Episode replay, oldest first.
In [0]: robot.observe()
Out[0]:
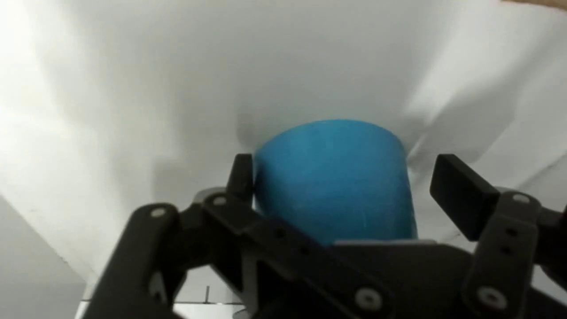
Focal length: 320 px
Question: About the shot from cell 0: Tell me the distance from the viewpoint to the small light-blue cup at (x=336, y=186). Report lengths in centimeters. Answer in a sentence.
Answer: The z-distance from the camera to the small light-blue cup at (x=336, y=186) is 13.3 cm.

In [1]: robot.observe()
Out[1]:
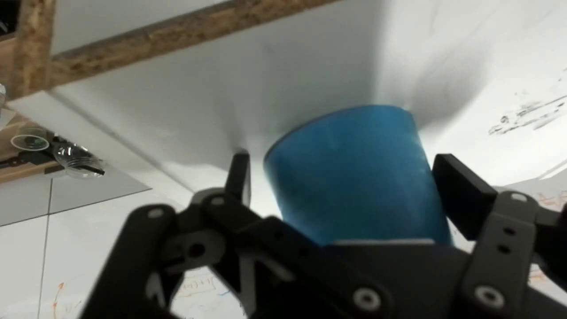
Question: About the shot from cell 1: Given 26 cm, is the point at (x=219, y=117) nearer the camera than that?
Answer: Yes

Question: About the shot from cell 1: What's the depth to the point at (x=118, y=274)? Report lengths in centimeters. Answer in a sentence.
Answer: The z-distance from the camera to the point at (x=118, y=274) is 8.1 cm.

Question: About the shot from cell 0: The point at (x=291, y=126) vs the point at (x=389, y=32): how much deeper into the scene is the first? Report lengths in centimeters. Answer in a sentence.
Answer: Behind the point at (x=389, y=32), at a greater camera distance, sits the point at (x=291, y=126), by 3.4 cm.

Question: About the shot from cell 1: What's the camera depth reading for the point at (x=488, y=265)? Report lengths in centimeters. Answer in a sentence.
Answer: From where the picture was taken, the point at (x=488, y=265) is about 7.9 cm away.

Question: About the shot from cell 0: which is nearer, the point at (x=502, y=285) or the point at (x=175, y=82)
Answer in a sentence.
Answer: Between the point at (x=175, y=82) and the point at (x=502, y=285), the nearer to the camera turns out to be the point at (x=502, y=285).

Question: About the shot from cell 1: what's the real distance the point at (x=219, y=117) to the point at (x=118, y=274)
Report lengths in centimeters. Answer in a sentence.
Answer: The direct distance between the point at (x=219, y=117) and the point at (x=118, y=274) works out to 6.7 cm.

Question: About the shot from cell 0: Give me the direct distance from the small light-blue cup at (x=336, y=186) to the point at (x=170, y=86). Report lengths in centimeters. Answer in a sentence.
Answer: A straight line from the small light-blue cup at (x=336, y=186) to the point at (x=170, y=86) would be 8.1 cm long.

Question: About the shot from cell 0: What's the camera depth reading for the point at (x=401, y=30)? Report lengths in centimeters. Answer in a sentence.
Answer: The point at (x=401, y=30) has a depth from the camera of 12.0 cm.

